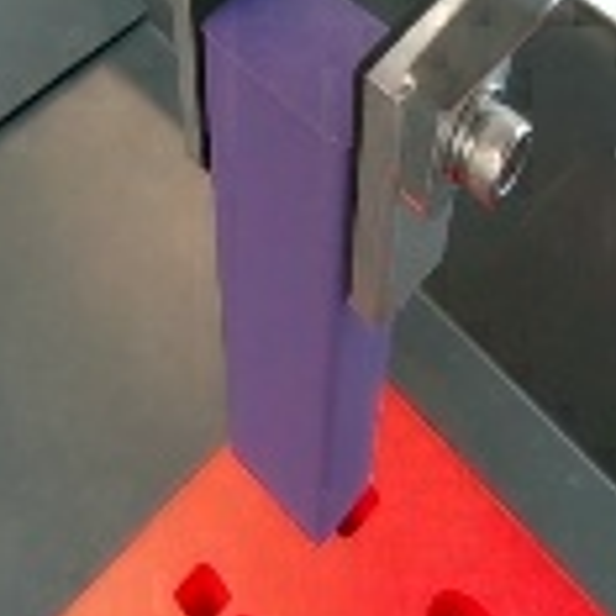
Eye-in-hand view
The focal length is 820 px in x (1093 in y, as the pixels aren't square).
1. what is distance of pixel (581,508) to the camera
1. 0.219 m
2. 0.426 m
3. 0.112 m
2. 0.426 m
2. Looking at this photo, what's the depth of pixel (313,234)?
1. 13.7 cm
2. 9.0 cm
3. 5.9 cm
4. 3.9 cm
1. 13.7 cm
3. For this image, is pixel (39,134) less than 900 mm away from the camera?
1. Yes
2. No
1. Yes
